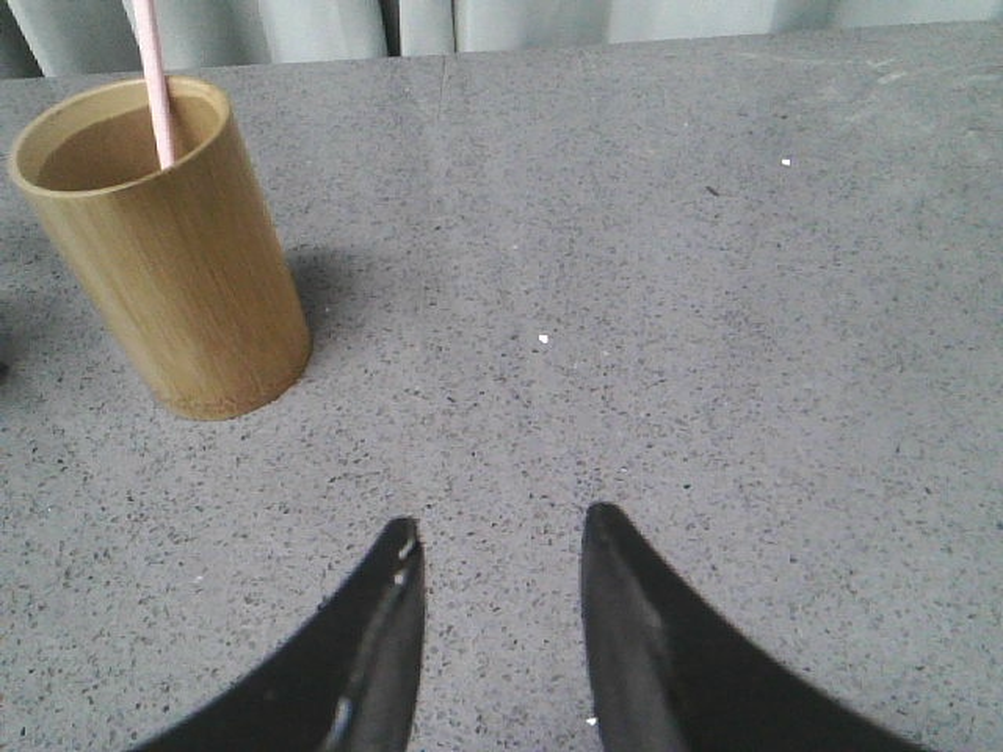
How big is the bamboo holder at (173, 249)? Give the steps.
Actual size ≈ 14.5 cm
Opposite edges: (102, 87), (219, 416)
Size in the image = √((219 − 102)² + (416 − 87)²) = 349 px
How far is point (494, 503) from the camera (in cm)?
32.0
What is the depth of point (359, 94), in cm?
55.5
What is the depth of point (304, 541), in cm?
31.4
